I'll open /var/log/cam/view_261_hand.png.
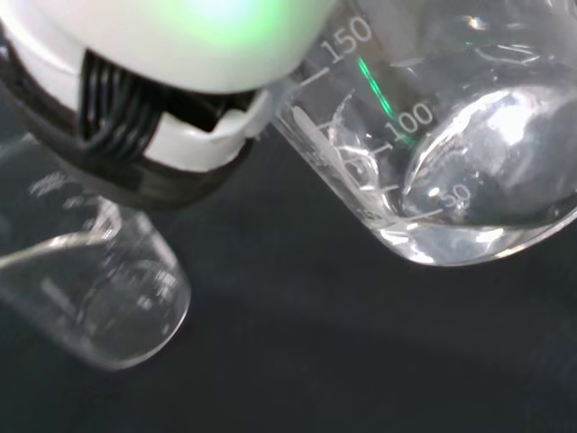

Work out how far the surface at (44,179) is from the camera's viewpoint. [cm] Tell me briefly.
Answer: Somewhere near 36.6 cm.
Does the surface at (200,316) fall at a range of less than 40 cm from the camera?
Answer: yep
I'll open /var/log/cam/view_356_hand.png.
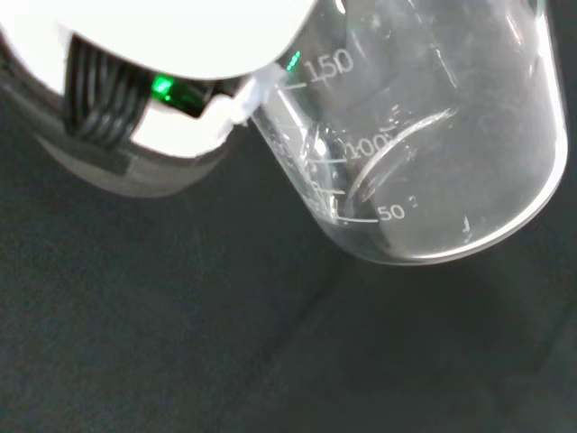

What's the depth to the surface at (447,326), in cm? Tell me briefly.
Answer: Approximately 37.3 cm.
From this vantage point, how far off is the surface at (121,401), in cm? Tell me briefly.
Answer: 26.3 cm or so.
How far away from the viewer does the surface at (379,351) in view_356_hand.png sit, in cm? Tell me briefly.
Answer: Roughly 34.4 cm.
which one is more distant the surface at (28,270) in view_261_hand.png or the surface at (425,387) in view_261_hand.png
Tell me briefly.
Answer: I think the surface at (28,270) in view_261_hand.png.
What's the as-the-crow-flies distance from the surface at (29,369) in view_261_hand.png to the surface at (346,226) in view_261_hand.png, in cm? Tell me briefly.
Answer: Estimated: 17.9 cm.
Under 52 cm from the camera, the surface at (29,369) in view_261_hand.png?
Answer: yep
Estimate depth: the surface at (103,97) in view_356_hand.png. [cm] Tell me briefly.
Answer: The camera is 12.3 cm from the surface at (103,97) in view_356_hand.png.
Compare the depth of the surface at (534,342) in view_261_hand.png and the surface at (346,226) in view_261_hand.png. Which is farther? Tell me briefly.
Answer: The more distant is the surface at (346,226) in view_261_hand.png.
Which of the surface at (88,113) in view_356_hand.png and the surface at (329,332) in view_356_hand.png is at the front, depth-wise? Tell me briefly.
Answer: The surface at (88,113) in view_356_hand.png, by the look of it.
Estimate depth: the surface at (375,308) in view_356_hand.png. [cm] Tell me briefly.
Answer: It's about 33.5 cm away.
